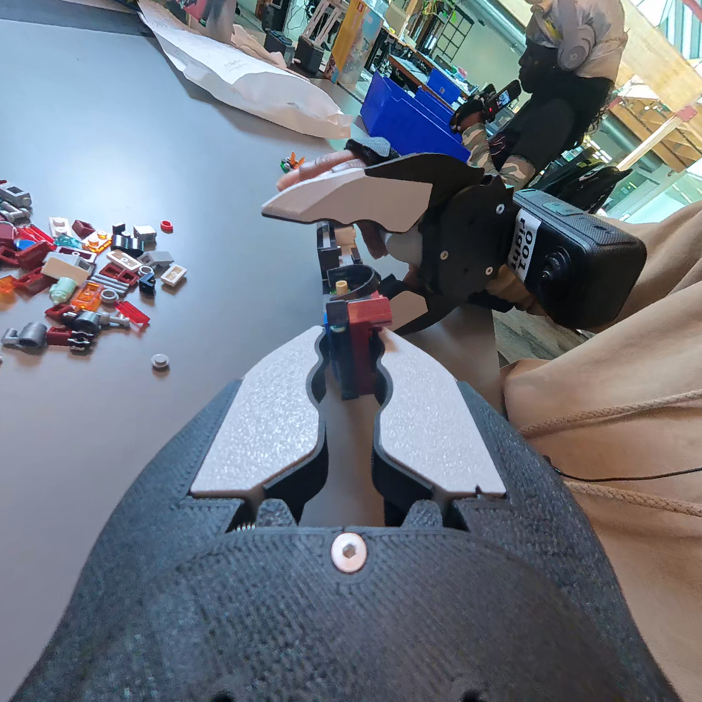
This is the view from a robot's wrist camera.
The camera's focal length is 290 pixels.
(1) Looking at this photo, would you say the surface at <486, 444> is nearer to the camera than the surface at <139, 424>?
[1] No [2] Yes
Solution: 2
(2) I'd like to know how much farther the surface at <463, 236> is than the surface at <89, 351> from where the camera is.
[1] 40 millimetres [2] 400 millimetres [3] 186 millimetres [4] 87 millimetres
Solution: 1
(3) is the surface at <653, 128> closer than 2000 millimetres to the camera
[1] Yes [2] No
Solution: 2
